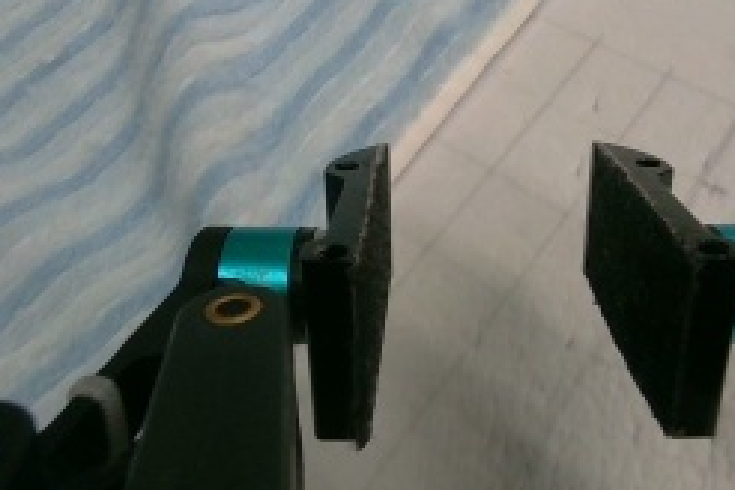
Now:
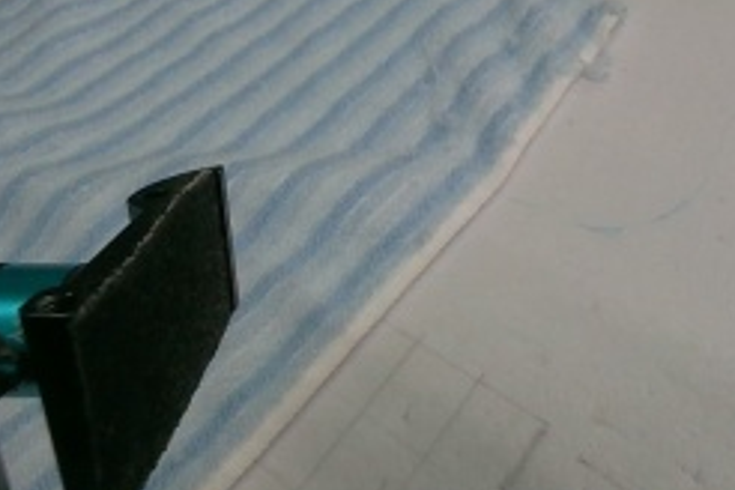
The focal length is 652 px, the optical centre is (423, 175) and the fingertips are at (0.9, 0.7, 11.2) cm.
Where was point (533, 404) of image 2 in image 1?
[728, 94]
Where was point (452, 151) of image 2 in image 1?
out of view
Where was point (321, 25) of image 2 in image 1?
out of view
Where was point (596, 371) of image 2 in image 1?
out of view
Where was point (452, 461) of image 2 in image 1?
[650, 142]
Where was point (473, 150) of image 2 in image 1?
out of view
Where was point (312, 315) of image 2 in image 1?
[437, 36]
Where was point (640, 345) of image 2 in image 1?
out of view
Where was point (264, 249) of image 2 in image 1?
out of view
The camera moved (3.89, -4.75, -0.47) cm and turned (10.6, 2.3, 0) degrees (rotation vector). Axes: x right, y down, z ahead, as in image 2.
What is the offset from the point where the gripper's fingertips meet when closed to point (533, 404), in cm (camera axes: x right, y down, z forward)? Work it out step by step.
Match in image 1: (728, 94)
Lens distortion: small
Corrected for the turn = (728, 94) rotated by (-10.6, -2.3, 0) degrees = (695, 215)
Parallax in y = 215 - 404 = -189 px
Pixels from centre = 215 - 175 = 40 px
Depth = (focal length · move down - pixels from centre · move ahead) / parallax = (652 · (-4.75) - 40 · (-0.47)) / (-189) = (-3097 - (-18.8)) / (-189) = -3078.2 / (-189) = 16.3 cm
Right of the camera = (x - centre x) · depth / focal length = (533 - 423) · 16.3 / 652 = 2.8 cm
Down from the camera = (y - centre y) · depth / focal length = (404 - 175) · 16.3 / 652 = 5.7 cm
Offset = (right, down, depth) - fingertips = (2.8, 5.7, 16.3) - (0.9, 0.7, 11.2) = (1.9, 5.0, 5.1) cm
Between the fingers? no
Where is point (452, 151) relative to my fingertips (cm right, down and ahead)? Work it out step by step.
Match in image 1: out of view, so can't triangulate
Depth ≈ 22.6 cm
Right of the camera = (x - centre x) · depth / focal length = (452 - 423) · 22.6 / 652 = 1.0 cm
Down from the camera = (y - centre y) · depth / focal length = (151 - 175) · 22.6 / 652 = -0.8 cm
Offset = (right, down, depth) - fingertips = (1.0, -0.8, 22.6) - (0.9, 0.7, 11.2) = (0.1, -1.5, 11.4) cm
Between the fingers? no
